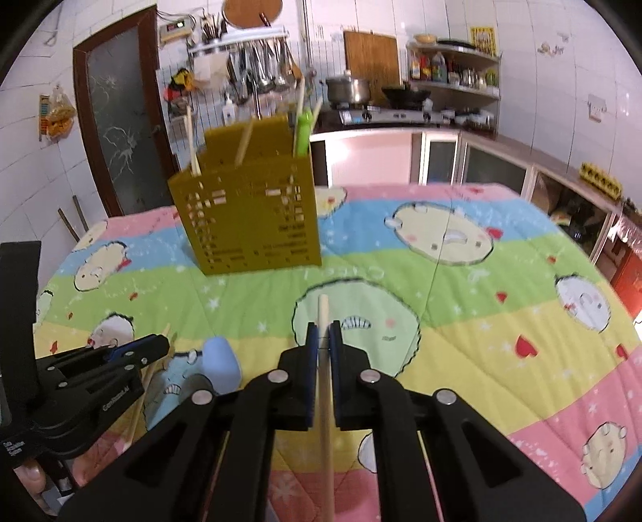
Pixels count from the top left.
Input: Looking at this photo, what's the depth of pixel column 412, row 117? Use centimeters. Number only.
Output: 115.0
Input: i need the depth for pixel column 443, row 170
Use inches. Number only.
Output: 53.6
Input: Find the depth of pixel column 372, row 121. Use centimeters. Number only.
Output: 108.6
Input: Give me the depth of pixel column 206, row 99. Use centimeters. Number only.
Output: 112.8
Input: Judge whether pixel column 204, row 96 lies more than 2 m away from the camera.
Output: No
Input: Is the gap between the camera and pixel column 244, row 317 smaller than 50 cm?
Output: Yes
